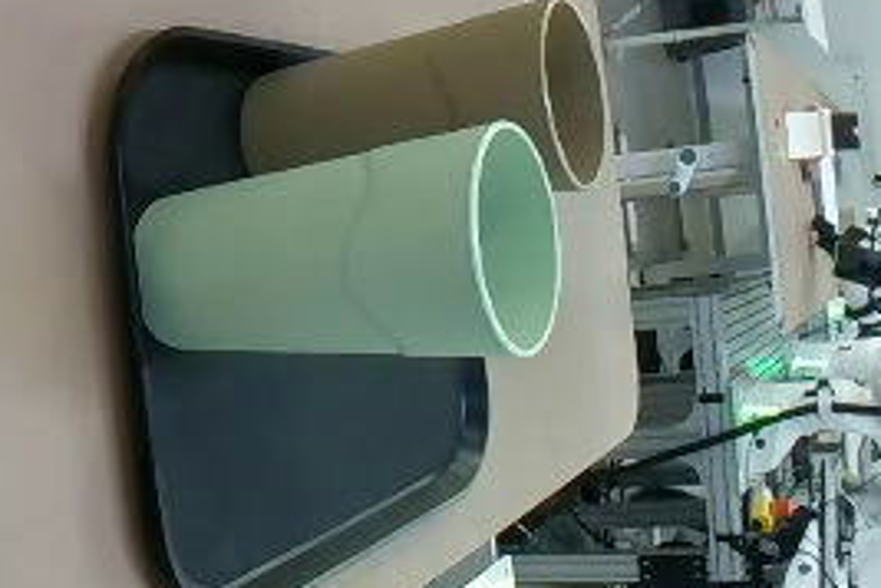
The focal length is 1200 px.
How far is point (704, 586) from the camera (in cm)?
253.0
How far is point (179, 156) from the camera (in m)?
0.52
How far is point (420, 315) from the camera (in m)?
0.42
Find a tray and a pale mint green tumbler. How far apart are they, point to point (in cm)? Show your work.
Tray: pixel (285, 464), depth ≈ 57.2 cm
Pale mint green tumbler: pixel (410, 249), depth ≈ 40.9 cm
Difference in the image plane ≈ 12.1 cm
Depth difference = 57.2 - 40.9 = 16.3 cm
Straight-line distance = sqrt(difference in the image plane^2 + depth difference^2) = sqrt(12.1^2 + 16.3^2) = 20.3 cm
